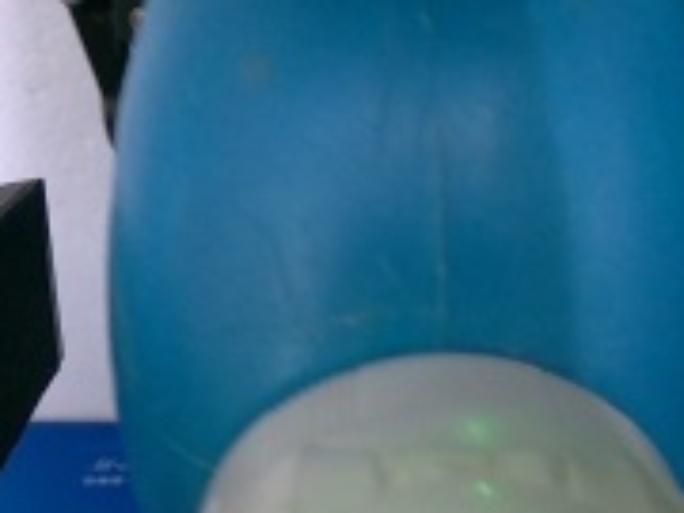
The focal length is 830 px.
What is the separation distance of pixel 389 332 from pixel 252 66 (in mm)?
22

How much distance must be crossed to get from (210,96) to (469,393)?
0.095 feet

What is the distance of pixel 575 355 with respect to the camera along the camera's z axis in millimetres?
62

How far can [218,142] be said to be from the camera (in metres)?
0.062

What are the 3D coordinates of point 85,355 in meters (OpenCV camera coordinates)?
(-0.097, 0.037, 0.311)

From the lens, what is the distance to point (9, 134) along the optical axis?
0.915ft

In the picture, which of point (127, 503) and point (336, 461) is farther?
point (127, 503)

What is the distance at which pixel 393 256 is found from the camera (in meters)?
0.061

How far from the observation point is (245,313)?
0.243 feet

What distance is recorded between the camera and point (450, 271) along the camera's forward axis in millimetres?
61

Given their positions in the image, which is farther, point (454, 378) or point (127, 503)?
point (127, 503)

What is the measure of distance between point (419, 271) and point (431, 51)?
1.6 centimetres

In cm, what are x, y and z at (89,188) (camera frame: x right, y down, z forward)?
(-8.9, -2.4, 28.7)

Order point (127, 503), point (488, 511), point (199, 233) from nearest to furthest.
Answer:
point (488, 511) → point (199, 233) → point (127, 503)

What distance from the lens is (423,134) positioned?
60 mm

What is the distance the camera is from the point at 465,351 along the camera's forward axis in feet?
0.201

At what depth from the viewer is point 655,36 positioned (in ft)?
0.213

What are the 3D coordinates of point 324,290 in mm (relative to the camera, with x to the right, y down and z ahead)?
(-1, 2, 61)

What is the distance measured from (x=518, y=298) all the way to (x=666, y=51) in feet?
0.077

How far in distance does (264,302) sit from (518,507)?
1.08 inches

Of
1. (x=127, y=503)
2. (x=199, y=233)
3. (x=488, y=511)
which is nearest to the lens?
(x=488, y=511)
